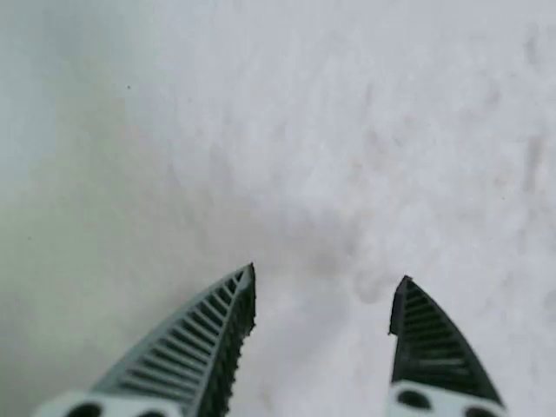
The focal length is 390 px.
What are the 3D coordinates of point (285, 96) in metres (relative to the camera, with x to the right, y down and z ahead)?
(0.006, -0.038, 0.142)

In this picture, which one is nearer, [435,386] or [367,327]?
[435,386]

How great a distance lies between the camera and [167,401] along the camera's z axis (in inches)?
2.96

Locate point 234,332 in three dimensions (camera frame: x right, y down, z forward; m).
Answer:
(-0.009, 0.032, 0.100)

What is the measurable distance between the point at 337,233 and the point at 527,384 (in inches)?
3.21

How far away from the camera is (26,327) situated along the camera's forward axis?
0.507ft

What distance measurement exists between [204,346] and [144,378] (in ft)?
0.051

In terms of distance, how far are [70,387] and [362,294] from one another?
11.7cm

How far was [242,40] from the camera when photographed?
14.4cm

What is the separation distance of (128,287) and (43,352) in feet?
0.141

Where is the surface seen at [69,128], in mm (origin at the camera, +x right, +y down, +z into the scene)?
(-76, -29, 151)

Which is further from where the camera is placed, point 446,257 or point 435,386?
point 446,257

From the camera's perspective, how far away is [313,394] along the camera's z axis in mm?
143

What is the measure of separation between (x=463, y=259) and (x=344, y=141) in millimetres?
57

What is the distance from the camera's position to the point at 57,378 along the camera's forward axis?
0.504 feet

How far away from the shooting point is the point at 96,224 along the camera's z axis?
151mm

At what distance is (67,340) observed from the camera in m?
0.153

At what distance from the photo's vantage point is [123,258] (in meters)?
0.150

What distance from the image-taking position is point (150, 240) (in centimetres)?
14.9

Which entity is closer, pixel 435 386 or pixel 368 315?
pixel 435 386
